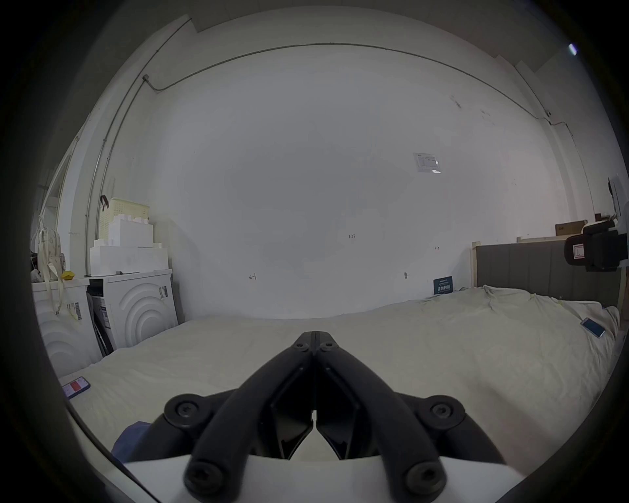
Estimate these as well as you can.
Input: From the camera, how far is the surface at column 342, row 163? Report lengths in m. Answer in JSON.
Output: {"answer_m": 1.124}
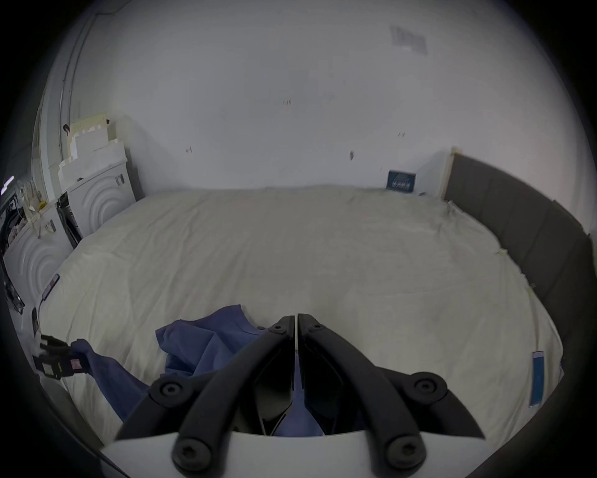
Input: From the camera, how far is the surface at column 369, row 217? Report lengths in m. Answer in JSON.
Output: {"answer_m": 0.580}
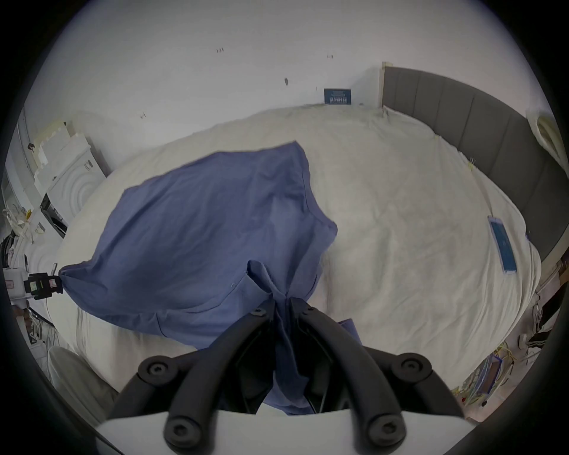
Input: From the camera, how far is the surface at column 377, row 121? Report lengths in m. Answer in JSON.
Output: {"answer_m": 0.530}
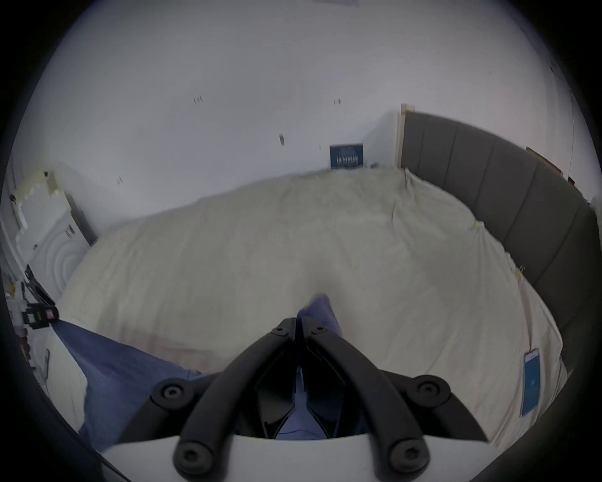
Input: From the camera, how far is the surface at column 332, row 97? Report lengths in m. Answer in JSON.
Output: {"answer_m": 0.617}
